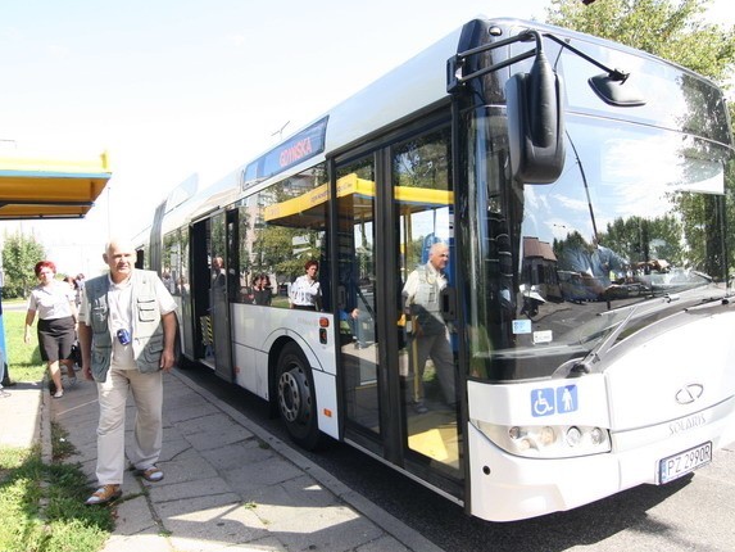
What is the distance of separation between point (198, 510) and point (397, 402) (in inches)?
66.4

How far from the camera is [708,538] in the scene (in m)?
3.27

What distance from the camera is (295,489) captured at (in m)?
4.25

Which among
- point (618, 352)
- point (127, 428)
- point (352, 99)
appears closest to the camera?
point (618, 352)

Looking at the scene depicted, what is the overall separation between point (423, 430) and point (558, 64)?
2.33m

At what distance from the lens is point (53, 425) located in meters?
6.46

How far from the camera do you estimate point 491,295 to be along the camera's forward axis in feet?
9.26

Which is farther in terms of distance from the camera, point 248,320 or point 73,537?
point 248,320

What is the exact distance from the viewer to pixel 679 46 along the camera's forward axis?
1244 cm

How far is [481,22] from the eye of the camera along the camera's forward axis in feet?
9.61

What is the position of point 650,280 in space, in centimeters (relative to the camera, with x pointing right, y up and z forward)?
(172, -3, 331)

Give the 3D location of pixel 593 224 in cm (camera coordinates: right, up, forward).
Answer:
(129, 30, 310)

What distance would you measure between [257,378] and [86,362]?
7.04 ft

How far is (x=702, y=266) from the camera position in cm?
364

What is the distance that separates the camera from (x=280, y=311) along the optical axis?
5.43 m

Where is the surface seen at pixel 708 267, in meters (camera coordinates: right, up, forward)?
(2.31, 0.06, 3.69)

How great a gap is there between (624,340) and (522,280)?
68 cm

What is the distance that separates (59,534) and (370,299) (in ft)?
8.34

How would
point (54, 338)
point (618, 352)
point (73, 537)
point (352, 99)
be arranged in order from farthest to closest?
point (54, 338) → point (352, 99) → point (73, 537) → point (618, 352)

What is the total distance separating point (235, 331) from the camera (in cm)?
682

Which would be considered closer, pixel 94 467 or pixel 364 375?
pixel 364 375

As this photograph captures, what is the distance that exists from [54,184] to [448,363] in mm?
5281

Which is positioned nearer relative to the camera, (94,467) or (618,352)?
(618,352)
